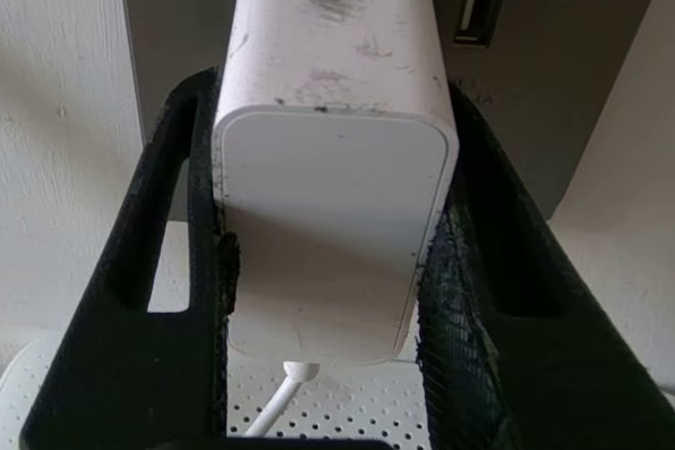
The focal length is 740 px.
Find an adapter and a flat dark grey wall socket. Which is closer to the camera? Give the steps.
Adapter: at (332, 158), depth ≈ 9.5 cm
Flat dark grey wall socket: at (575, 45), depth ≈ 13.8 cm
Compare the depths: 9.5 < 13.8
Closer to the camera: adapter
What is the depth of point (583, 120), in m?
0.150
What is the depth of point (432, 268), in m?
0.101
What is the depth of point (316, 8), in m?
0.106
